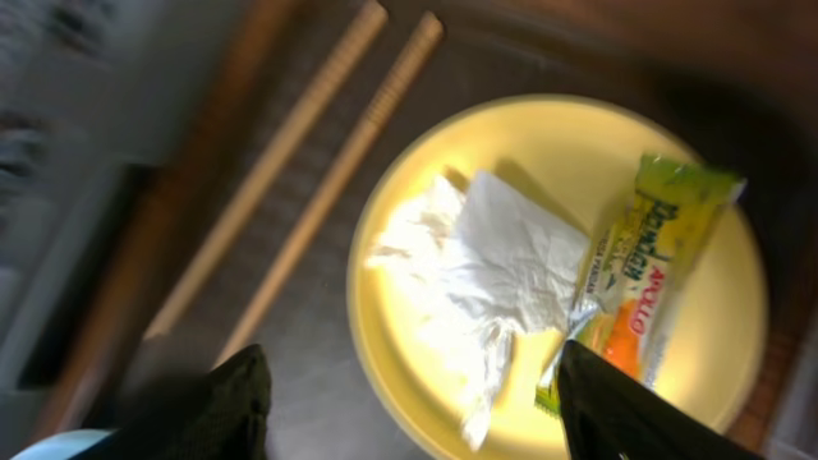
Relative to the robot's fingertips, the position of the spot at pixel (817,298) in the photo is higher.
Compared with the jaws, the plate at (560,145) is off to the right.
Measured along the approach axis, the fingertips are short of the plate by 14 cm.
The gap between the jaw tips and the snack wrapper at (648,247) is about 15 cm.
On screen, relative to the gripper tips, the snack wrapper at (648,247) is higher.
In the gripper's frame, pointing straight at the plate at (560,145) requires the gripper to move up.
